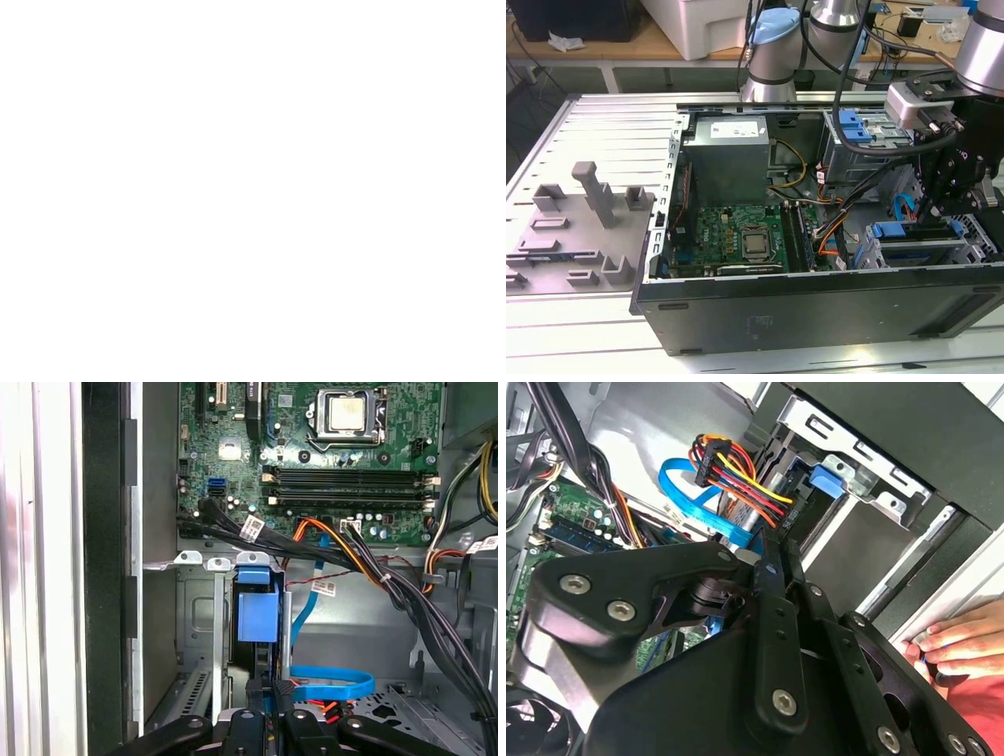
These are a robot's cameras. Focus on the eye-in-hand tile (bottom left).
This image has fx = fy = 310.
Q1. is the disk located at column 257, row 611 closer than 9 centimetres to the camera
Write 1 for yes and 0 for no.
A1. 0

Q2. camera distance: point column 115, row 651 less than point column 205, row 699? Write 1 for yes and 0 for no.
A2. 1

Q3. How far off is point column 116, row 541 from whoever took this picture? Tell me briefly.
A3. Looks like 15.1 centimetres.

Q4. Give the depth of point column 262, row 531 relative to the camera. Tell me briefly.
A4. That's 23.7 centimetres.

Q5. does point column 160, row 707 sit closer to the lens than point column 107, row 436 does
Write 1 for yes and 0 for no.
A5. 0

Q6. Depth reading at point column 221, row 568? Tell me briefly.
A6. Depth: 16.6 centimetres.

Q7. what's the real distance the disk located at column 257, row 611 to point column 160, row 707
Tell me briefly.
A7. My estimate is 14.2 centimetres.

